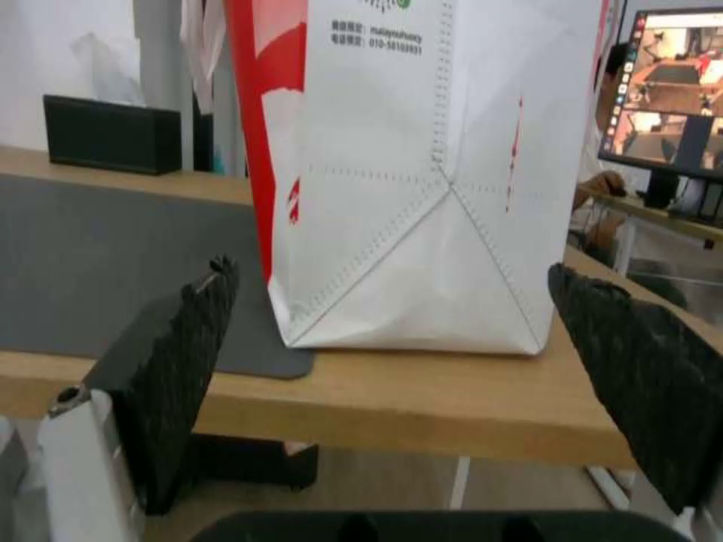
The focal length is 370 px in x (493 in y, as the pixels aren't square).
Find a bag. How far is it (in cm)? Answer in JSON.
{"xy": [415, 126], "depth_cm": 22.9}
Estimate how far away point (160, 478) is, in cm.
8.4
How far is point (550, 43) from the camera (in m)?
0.230
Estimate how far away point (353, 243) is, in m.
0.237
